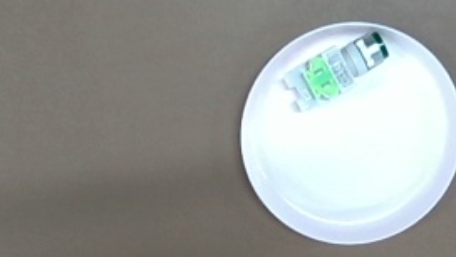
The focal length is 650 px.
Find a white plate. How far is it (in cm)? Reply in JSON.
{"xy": [351, 168], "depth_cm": 56.0}
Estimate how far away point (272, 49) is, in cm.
54.3
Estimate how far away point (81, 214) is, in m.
0.580
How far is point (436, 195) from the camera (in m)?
0.548
